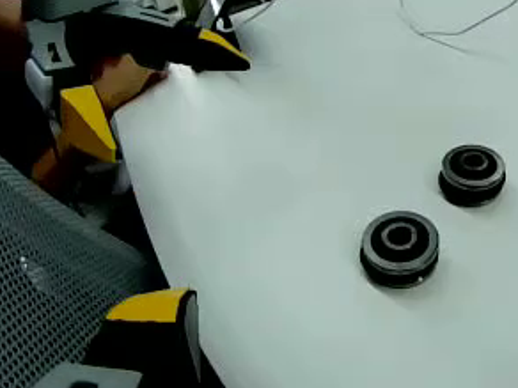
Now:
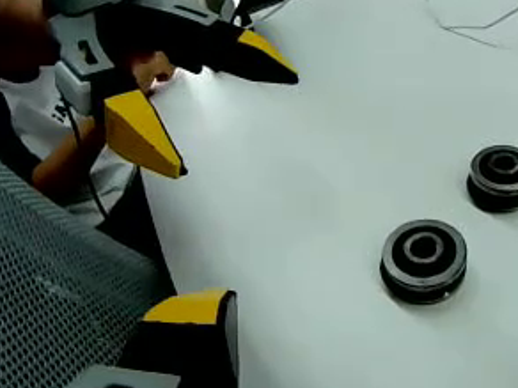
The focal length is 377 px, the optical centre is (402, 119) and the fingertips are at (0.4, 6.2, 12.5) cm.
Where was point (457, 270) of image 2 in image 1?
[430, 257]
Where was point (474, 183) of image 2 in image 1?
[445, 178]
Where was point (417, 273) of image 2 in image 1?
[394, 259]
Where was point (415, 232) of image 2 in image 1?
[392, 223]
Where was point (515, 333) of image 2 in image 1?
[486, 315]
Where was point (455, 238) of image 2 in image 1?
[428, 228]
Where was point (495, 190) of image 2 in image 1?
[465, 185]
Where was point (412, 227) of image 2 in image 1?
[389, 218]
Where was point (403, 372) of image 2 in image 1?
[382, 350]
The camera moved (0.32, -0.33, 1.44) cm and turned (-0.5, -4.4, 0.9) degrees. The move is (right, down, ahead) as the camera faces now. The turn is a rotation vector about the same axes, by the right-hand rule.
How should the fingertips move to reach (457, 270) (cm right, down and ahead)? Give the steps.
In image 1: (430, 257)
Lens distortion: too large to triangulate
Depth ≈ 16.3 cm
Right of the camera ≈ 2.5 cm
Down from the camera ≈ 7.0 cm
Offset = (right, down, depth) - fingertips = (2.5, 7.0, 16.3) - (0.4, 6.2, 12.5) = (2.1, 0.8, 3.8) cm
Between the fingers? no
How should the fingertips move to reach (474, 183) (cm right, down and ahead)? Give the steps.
In image 1: (445, 178)
Lens distortion: small
Without the rotation = (445, 178) rotated by (0.5, 4.4, -0.9) degrees = (475, 174)
Disparity in y = 174 - 183 = -9 px, too small to triangulate
Depth ≈ 21.5 cm
Right of the camera = (x - centre x) · depth / focal length = (474 - 402) · 21.5 / 377 = 4.1 cm
Down from the camera = (y - centre y) · depth / focal length = (183 - 119) · 21.5 / 377 = 3.6 cm
Offset = (right, down, depth) - fingertips = (4.1, 3.6, 21.5) - (0.4, 6.2, 12.5) = (3.7, -2.6, 9.0) cm
Between the fingers? no
